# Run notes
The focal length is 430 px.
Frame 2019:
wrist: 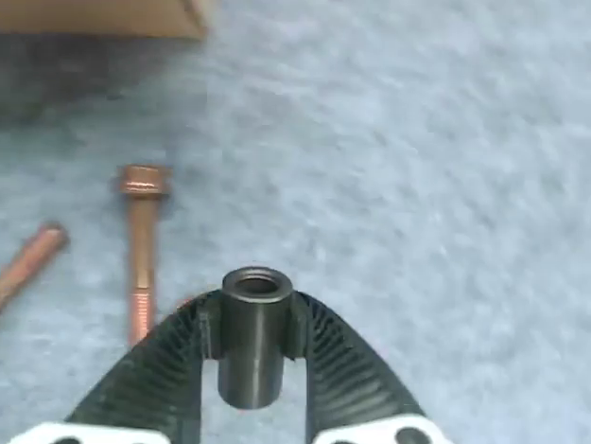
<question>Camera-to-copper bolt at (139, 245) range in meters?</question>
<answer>It's about 0.154m away.</answer>
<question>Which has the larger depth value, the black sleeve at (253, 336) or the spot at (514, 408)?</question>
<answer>The spot at (514, 408) is deeper.</answer>
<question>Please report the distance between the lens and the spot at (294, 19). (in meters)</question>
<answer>Its depth is about 0.150m.</answer>
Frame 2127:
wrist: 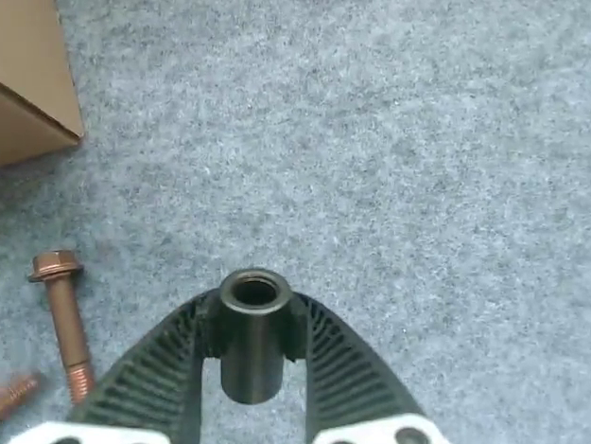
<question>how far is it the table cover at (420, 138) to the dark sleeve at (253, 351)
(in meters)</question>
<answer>I get 0.115m.</answer>
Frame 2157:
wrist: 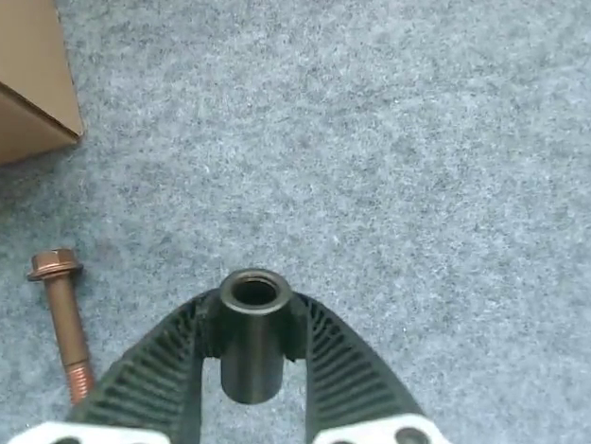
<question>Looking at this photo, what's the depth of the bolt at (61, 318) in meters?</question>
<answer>About 0.170m from the camera.</answer>
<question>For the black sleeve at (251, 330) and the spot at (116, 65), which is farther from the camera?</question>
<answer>That's the spot at (116, 65).</answer>
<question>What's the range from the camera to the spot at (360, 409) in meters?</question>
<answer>0.083m.</answer>
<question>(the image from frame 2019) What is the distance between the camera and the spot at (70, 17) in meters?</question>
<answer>Looks like 0.140m.</answer>
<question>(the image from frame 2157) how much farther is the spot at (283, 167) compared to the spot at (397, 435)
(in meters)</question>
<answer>By about 0.106m.</answer>
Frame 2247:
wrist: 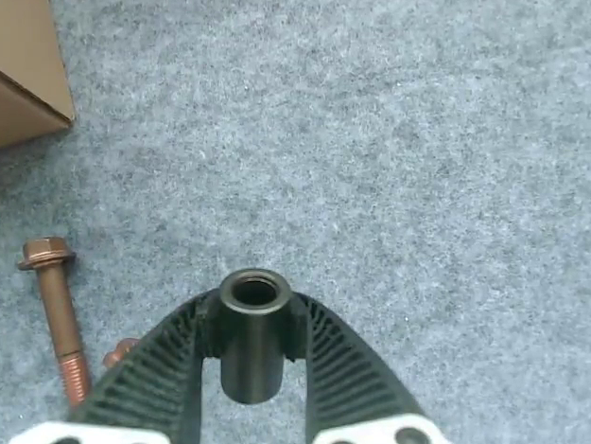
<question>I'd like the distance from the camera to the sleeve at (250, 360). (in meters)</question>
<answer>About 0.113m from the camera.</answer>
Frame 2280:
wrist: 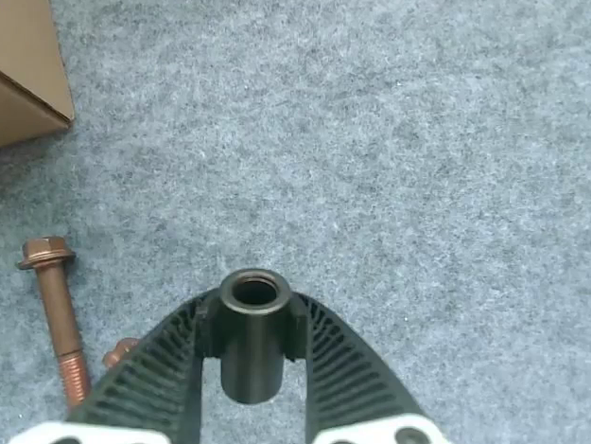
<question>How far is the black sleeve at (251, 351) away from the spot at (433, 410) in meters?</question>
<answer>0.084m</answer>
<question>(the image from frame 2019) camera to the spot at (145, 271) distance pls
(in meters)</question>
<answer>0.155m, roughly.</answer>
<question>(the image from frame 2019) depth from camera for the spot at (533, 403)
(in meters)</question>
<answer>That's 0.168m.</answer>
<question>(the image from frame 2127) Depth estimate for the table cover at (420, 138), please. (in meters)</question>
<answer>Its depth is about 0.180m.</answer>
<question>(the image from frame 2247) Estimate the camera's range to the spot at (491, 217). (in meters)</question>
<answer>Its depth is about 0.166m.</answer>
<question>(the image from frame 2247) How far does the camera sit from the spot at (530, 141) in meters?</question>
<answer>The camera is 0.169m from the spot at (530, 141).</answer>
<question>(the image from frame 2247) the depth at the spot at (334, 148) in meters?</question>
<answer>Roughly 0.175m from the viewpoint.</answer>
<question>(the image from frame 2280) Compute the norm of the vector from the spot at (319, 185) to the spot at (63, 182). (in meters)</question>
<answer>The distance is about 0.107m.</answer>
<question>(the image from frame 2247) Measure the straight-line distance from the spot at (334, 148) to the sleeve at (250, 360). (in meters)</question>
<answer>About 0.095m.</answer>
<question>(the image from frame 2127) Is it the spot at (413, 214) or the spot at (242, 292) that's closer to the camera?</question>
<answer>Going with the spot at (242, 292).</answer>
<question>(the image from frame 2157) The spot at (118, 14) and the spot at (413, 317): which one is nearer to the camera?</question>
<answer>I'd say the spot at (413, 317).</answer>
